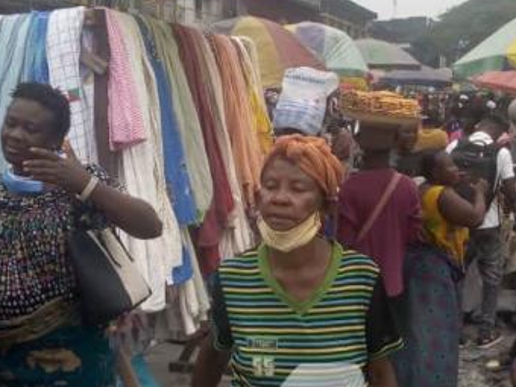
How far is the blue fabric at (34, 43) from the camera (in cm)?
368.5
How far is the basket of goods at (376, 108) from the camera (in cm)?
416.0
